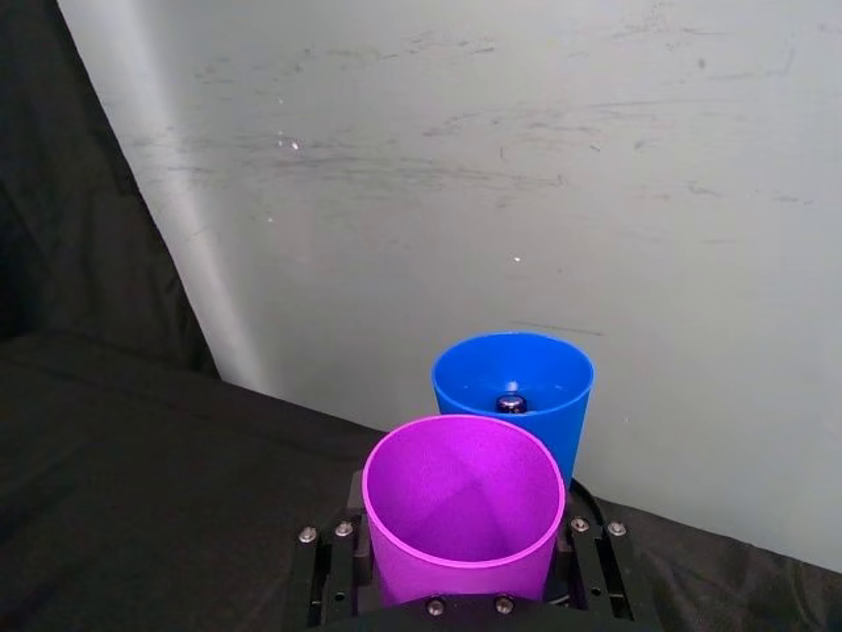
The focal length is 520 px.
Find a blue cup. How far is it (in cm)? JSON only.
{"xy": [490, 371], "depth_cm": 24.2}
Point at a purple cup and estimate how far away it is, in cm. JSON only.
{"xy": [463, 490], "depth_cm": 14.9}
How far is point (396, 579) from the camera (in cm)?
11.2
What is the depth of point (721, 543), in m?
0.322
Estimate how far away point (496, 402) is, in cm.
23.5
